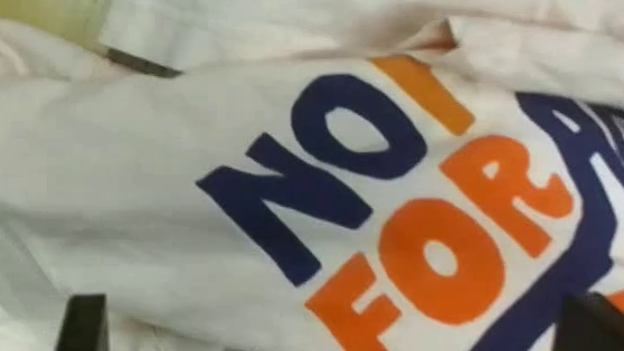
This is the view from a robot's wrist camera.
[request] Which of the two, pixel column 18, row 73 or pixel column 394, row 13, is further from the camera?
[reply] pixel column 18, row 73
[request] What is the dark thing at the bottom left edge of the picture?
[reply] It looks like one of the gripper's fingertips.
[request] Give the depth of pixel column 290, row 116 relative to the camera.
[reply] about 238 mm
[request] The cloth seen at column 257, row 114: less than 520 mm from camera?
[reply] yes
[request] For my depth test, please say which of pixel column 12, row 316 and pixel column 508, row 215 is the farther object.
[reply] pixel column 12, row 316
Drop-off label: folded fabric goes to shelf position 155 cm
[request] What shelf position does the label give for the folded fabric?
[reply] The label gives a shelf position of 155 cm.
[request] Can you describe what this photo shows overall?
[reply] A pale piece of fabric with bold navy and orange lettering lies rumpled across most of the view. More pale fabric is bunched along the top, and a yellowish patch shows in the upper left corner. Dark gripper tips poke in at the lower left and lower right edges.
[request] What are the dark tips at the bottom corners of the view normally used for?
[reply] Gripping and picking things up
